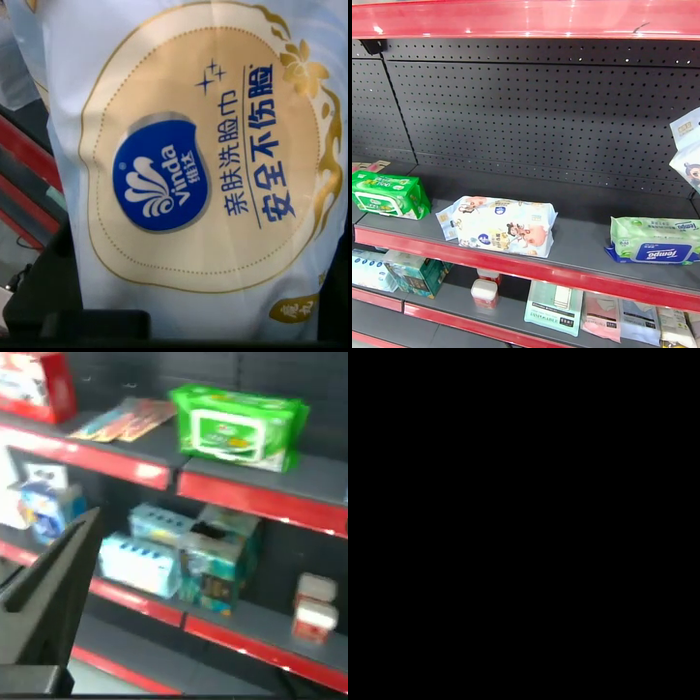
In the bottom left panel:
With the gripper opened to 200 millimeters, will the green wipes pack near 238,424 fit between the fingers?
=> yes
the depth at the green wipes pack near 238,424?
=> 469 millimeters
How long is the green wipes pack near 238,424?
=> 189 millimeters
